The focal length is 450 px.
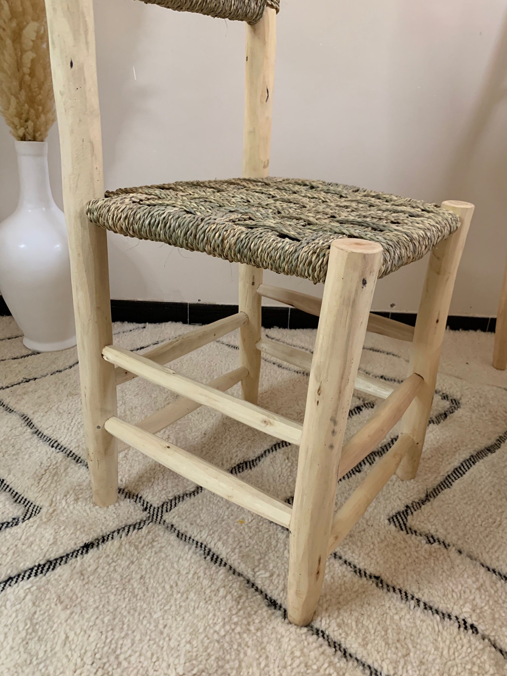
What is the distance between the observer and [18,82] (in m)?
0.87

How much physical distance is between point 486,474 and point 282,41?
96cm

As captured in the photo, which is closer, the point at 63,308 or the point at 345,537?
the point at 345,537

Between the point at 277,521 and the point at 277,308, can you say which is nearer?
the point at 277,521

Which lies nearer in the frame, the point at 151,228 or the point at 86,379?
the point at 151,228

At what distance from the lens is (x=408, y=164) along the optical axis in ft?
3.61

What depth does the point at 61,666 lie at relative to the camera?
452 millimetres

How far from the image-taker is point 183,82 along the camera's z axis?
1021 millimetres

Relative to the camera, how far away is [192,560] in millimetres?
576

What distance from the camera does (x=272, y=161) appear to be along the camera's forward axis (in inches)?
42.9

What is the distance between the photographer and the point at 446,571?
58 centimetres

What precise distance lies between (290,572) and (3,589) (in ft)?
1.09

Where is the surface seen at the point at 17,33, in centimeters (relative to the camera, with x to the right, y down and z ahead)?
(-44, -56, 84)

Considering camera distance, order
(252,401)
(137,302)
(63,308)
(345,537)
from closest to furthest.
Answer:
(345,537) → (252,401) → (63,308) → (137,302)

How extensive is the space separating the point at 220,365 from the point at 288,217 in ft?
1.93

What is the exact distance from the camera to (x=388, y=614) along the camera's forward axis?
52 centimetres

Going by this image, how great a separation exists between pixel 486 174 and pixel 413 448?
771mm

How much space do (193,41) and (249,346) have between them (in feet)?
2.27

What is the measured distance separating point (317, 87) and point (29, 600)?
42.6 inches

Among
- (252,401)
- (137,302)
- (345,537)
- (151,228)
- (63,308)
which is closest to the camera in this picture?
(151,228)

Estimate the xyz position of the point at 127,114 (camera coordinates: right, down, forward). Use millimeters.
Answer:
(-293, -517, 1051)

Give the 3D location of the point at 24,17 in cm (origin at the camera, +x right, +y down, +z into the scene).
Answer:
(-42, -58, 83)

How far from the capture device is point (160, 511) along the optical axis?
65 centimetres
